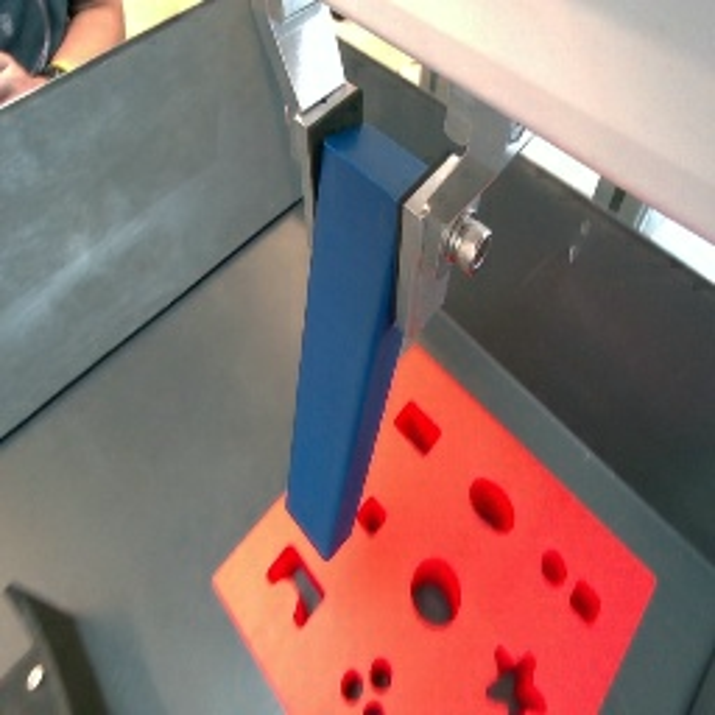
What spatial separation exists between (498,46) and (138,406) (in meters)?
0.45

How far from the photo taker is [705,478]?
1.114 ft

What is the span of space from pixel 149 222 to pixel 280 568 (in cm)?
33.1

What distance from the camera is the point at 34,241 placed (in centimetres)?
44.4

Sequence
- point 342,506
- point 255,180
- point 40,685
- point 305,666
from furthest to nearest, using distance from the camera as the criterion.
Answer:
point 255,180
point 40,685
point 305,666
point 342,506

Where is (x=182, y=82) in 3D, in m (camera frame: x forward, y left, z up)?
(0.507, 0.195, 0.242)

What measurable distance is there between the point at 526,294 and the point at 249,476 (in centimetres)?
28.8

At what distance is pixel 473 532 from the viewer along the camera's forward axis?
327 millimetres

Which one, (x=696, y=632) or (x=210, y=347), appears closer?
(x=696, y=632)

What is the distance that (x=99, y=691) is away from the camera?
1.089 feet

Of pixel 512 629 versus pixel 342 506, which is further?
pixel 512 629

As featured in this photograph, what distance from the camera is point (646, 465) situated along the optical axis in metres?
0.37

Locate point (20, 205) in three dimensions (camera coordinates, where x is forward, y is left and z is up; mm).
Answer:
(439, 335, 116)

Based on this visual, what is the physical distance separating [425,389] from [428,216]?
0.28 meters

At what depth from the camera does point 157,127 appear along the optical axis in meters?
0.49

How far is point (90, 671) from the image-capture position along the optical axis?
1.100ft

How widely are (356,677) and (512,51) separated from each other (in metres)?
0.31

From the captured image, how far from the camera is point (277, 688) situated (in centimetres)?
28.7

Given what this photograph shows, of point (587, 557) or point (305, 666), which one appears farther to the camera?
point (587, 557)

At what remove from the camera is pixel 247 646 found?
0.34 m

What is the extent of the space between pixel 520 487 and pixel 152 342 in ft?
1.28

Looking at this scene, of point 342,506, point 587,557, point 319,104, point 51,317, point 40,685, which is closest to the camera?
point 319,104

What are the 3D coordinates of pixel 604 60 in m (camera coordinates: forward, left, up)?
(0.061, -0.036, 0.031)
